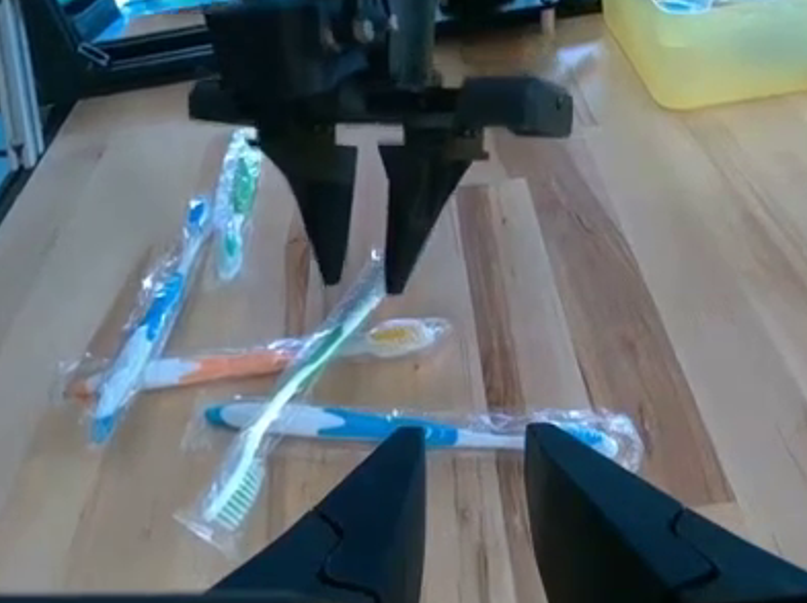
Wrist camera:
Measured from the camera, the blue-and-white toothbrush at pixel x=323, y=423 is 29 centimetres away.
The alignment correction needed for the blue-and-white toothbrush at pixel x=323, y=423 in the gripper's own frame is 5 centimetres to the left and 8 centimetres down.
